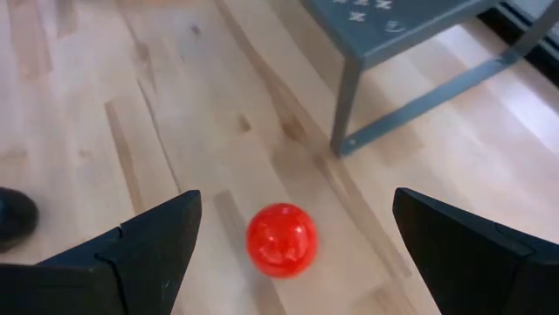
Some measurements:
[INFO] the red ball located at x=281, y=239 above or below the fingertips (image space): below
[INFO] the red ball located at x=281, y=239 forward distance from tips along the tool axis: 6.9 cm
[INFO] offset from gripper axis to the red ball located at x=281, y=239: left: 0.8 cm; down: 6.8 cm
